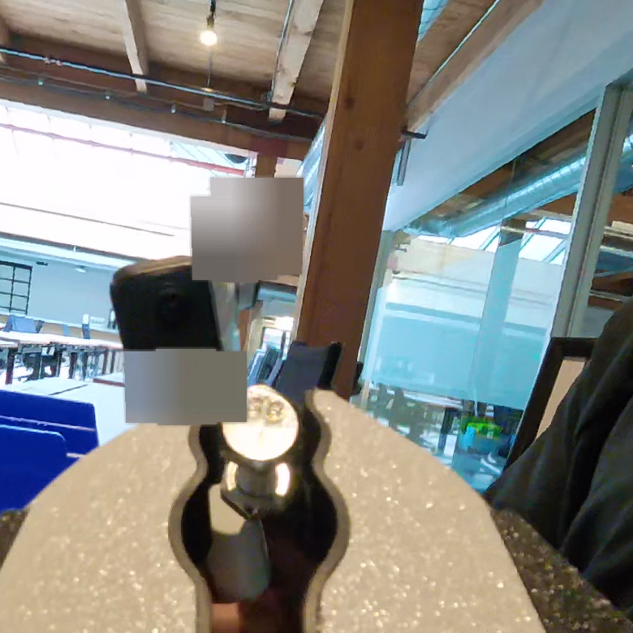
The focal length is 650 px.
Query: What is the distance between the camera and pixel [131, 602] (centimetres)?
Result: roughly 7.2 cm
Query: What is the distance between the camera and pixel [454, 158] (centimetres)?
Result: roughly 507.0 cm
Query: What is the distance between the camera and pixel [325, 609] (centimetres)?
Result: roughly 7.4 cm
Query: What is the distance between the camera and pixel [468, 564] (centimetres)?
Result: roughly 8.4 cm
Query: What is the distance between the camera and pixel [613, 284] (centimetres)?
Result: roughly 527.2 cm
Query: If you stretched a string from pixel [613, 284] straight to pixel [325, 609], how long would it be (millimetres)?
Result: roughly 5638 mm
